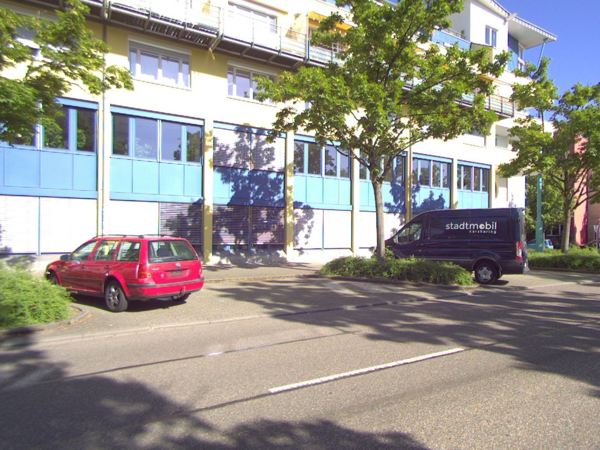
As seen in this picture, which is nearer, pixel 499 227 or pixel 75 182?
pixel 499 227

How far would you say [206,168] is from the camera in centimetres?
1702

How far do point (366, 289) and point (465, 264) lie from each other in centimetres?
454

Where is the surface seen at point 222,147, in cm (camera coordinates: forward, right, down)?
(1755, -343, -329)

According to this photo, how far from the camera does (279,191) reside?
19.0 m

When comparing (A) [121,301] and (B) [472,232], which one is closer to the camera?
(A) [121,301]

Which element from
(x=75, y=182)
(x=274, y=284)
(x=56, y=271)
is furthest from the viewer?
(x=75, y=182)

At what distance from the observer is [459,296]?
9.98 metres

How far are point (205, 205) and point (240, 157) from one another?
8.96ft

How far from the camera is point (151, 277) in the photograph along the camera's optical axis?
762 centimetres

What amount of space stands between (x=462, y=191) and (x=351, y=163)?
9347 millimetres

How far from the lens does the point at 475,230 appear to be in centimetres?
1290

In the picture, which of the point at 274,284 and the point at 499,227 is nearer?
the point at 274,284

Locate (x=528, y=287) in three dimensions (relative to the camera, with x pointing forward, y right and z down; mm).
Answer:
(11719, 7014, 1831)

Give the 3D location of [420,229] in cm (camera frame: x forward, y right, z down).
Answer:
(1395, 435, 16)

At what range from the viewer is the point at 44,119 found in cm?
810

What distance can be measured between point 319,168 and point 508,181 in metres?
22.2

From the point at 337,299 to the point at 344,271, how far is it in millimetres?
4329

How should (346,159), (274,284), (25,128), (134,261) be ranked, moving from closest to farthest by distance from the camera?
1. (134,261)
2. (25,128)
3. (274,284)
4. (346,159)

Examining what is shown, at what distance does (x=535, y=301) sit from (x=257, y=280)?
24.7 ft

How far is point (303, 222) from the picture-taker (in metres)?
19.6

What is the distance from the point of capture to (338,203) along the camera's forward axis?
67.5ft

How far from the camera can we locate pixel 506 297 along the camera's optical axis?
9.67 meters
